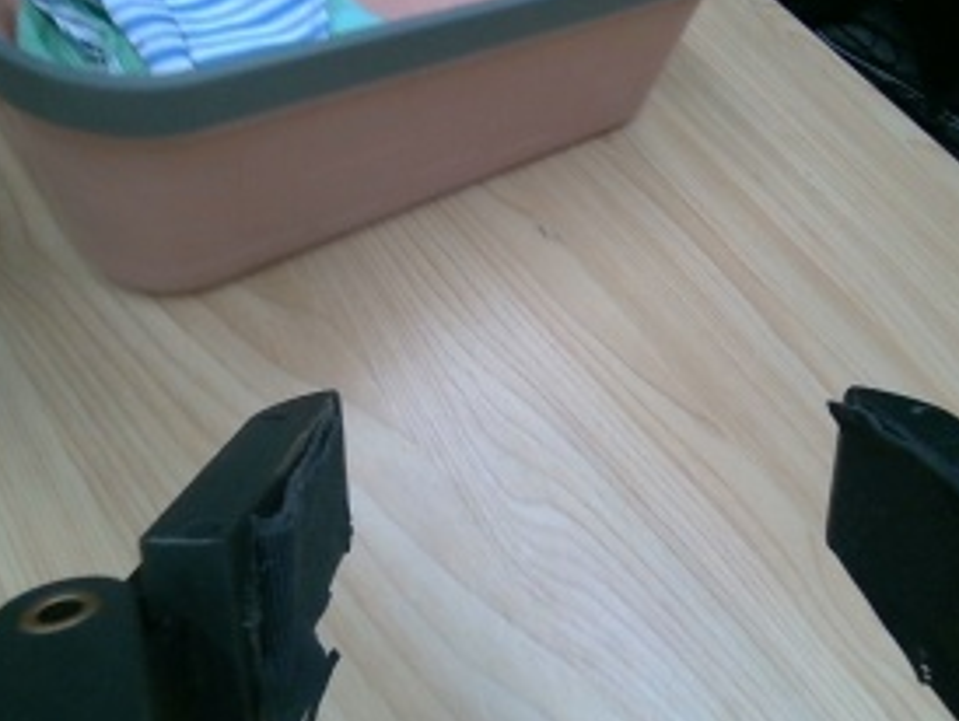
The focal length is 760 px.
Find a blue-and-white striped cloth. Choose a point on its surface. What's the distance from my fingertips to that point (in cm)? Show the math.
Where the fingertips would meet: pixel (583, 429), depth: about 11.2 cm
Blue-and-white striped cloth: pixel (197, 15), depth: about 26.9 cm
Forward = object depth - fingertip depth = 26.9 - 11.2 = 15.7 cm
Right of the fingertips: about -12.5 cm
Down from the fingertips: about -13.8 cm
Distance = sqrt(forward^2 + right^2 + down^2) = sqrt(15.7^2 + (-12.5)^2 + (-13.8)^2) = 24.4 cm
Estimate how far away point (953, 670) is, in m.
0.08
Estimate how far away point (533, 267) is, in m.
0.29
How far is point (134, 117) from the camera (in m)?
0.17
